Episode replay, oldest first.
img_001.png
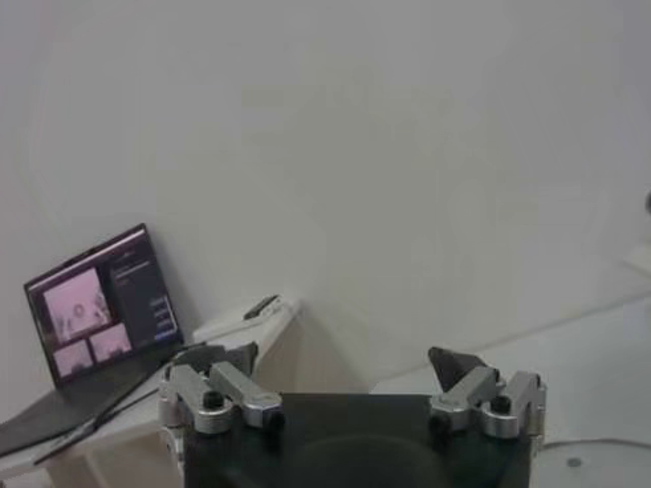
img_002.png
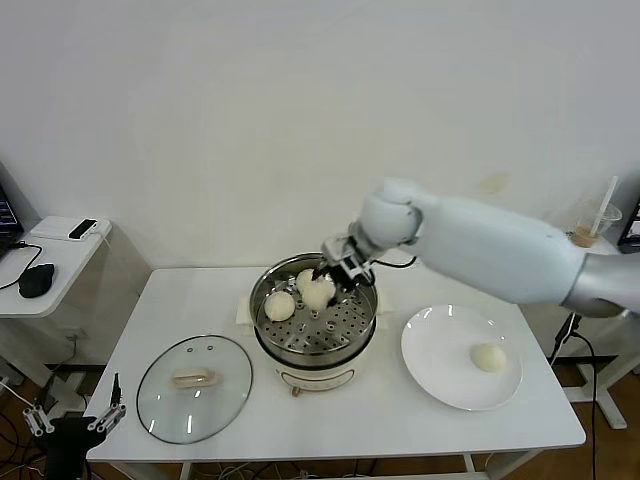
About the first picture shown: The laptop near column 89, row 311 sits 0.907 m from the camera.
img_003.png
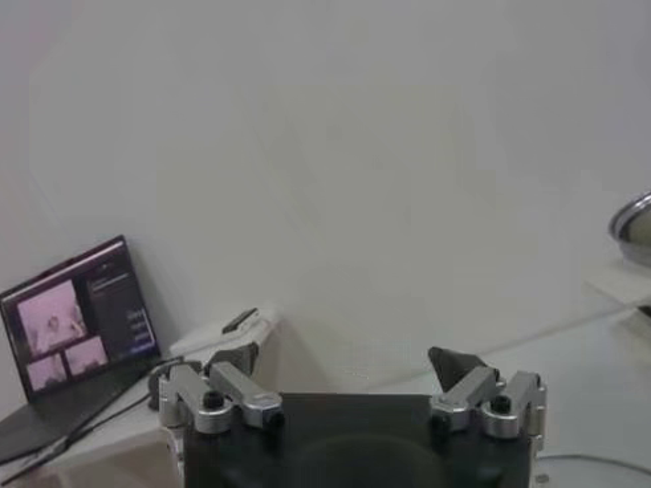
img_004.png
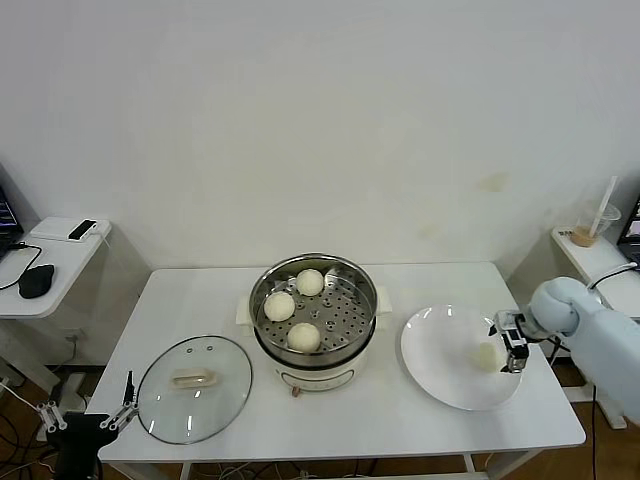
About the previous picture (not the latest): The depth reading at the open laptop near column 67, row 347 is 0.891 m.
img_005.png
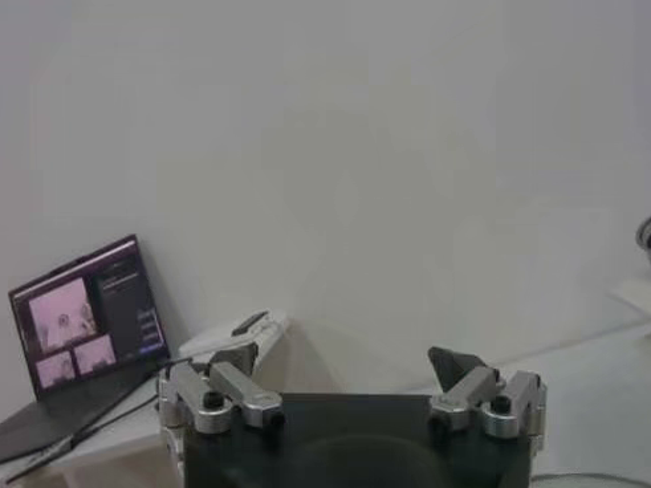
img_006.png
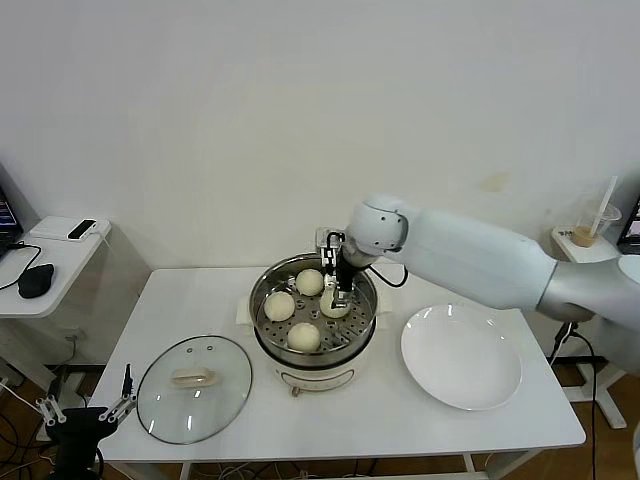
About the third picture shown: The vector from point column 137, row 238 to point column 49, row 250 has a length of 0.211 m.
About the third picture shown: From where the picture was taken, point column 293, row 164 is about 0.761 m away.
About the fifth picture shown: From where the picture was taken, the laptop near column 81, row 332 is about 0.886 m away.
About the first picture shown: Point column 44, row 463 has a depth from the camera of 0.562 m.
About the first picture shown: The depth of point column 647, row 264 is 0.362 m.
